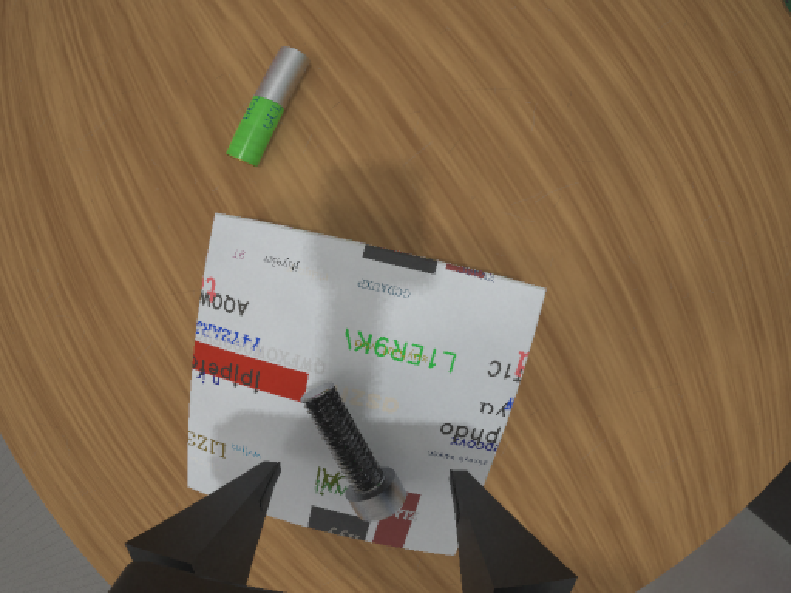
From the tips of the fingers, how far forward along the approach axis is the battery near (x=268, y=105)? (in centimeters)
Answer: That'd be 3.8 cm.
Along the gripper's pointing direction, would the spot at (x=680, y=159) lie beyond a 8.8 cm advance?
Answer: No
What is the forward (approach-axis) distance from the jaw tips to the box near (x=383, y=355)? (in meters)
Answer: About 0.011 m, forward only.
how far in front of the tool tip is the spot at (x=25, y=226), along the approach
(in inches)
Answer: Close to 2.0 in.
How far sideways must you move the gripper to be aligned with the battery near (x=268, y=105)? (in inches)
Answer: My estimate is 1.5 in to the left.
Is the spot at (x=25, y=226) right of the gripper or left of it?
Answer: Going by the photo, left.
